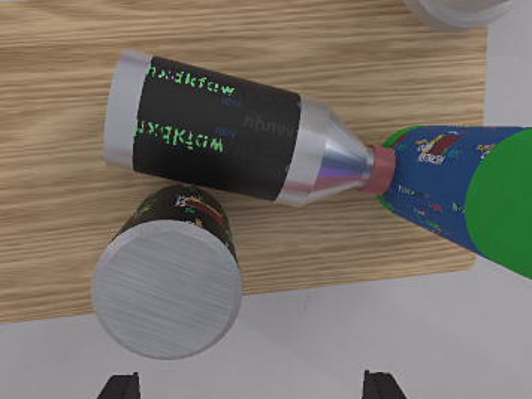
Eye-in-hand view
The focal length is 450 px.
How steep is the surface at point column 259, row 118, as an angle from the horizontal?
23°

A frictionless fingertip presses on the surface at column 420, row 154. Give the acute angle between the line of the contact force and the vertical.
90°

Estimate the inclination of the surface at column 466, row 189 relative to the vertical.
0°

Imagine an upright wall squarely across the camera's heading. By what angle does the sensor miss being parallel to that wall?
78°

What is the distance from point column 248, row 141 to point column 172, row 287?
9 cm

